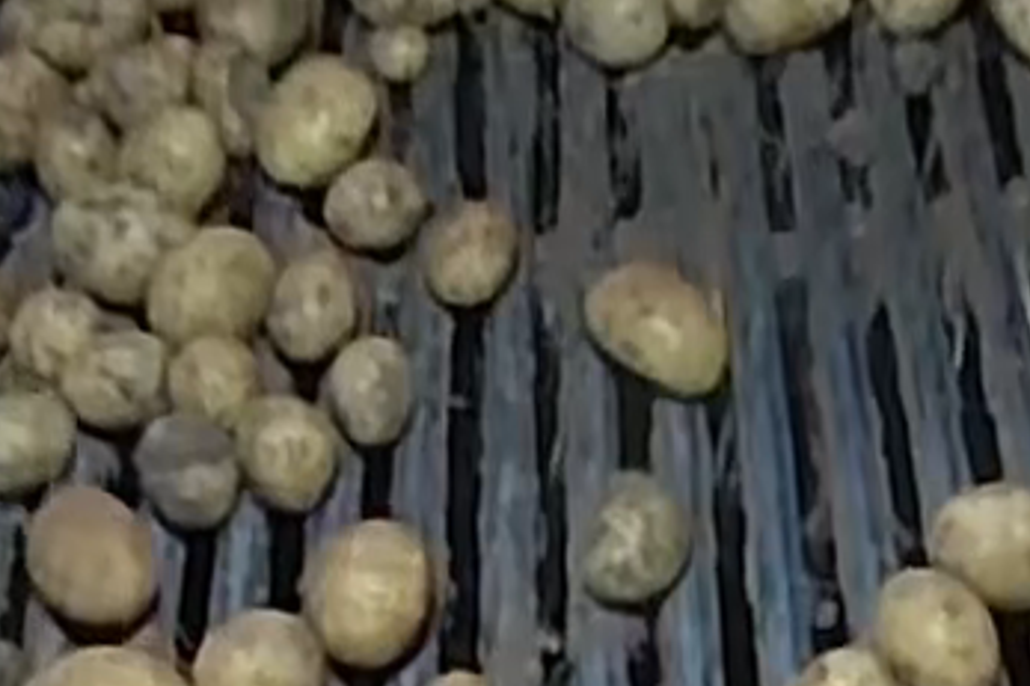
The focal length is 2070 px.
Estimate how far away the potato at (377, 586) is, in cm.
67.3
